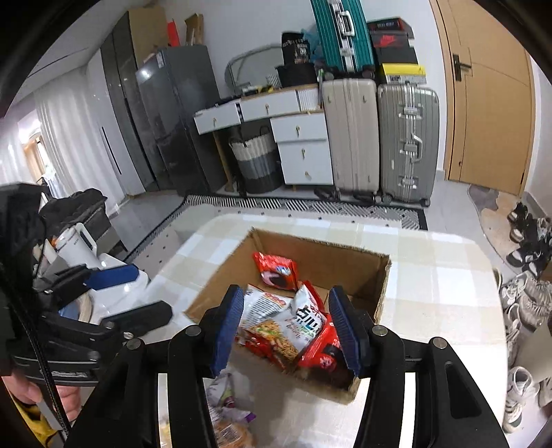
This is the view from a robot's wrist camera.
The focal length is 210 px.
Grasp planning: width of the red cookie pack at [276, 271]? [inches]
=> I'd put it at 2.5in.
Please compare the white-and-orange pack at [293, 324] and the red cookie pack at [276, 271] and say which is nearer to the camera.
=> The white-and-orange pack sits closer.
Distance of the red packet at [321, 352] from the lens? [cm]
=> Roughly 19.0cm from the viewpoint.
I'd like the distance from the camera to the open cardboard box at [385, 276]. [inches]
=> Depth: 9.1in.
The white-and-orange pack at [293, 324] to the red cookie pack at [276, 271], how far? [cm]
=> Roughly 10.0cm.
